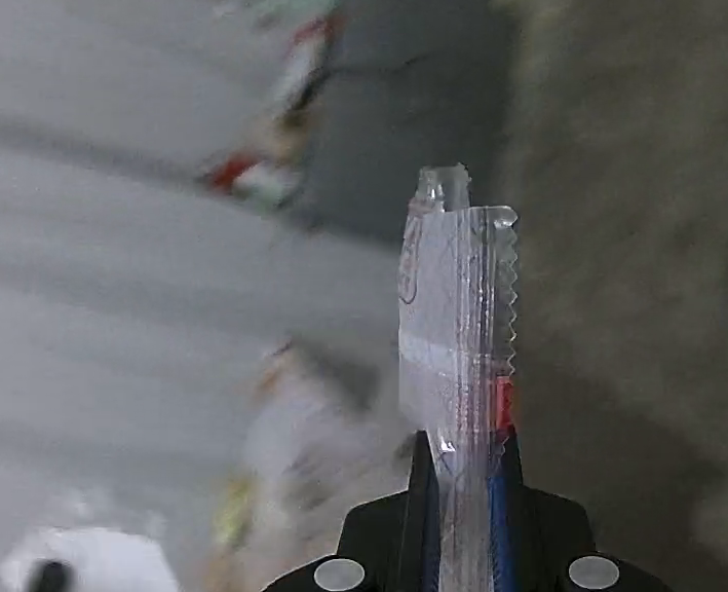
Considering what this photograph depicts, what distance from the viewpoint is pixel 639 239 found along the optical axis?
80.6cm

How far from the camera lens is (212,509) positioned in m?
1.327

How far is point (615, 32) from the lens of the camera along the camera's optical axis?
3.022 feet

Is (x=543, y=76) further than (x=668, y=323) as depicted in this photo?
Yes

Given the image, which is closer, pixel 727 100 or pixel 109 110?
pixel 727 100

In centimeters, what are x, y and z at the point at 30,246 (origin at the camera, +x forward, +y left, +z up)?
(117.2, 69.5, 10.0)

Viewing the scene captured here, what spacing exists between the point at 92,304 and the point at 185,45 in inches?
23.76

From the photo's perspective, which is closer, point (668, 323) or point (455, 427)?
point (455, 427)

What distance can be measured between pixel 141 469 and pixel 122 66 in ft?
2.868

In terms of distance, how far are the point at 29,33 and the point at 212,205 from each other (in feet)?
2.027

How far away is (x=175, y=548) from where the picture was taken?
1.318m

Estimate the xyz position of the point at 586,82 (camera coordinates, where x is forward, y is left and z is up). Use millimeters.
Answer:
(985, -369, 366)

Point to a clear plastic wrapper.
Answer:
(462, 301)

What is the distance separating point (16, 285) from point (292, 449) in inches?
36.95

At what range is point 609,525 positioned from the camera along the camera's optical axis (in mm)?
760

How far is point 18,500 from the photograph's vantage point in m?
1.220

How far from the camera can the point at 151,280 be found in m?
1.241

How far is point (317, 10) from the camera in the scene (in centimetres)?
119.1
